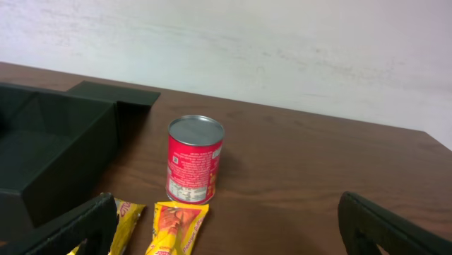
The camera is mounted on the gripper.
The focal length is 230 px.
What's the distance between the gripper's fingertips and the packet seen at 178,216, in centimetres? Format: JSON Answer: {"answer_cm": 17.2}
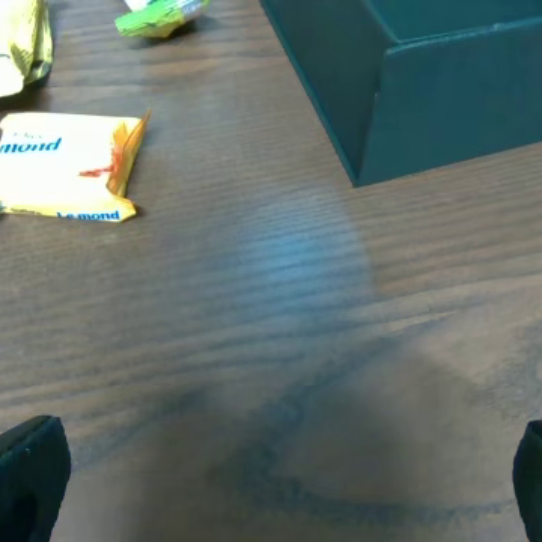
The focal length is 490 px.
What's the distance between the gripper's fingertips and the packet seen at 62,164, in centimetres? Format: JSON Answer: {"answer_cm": 17.6}
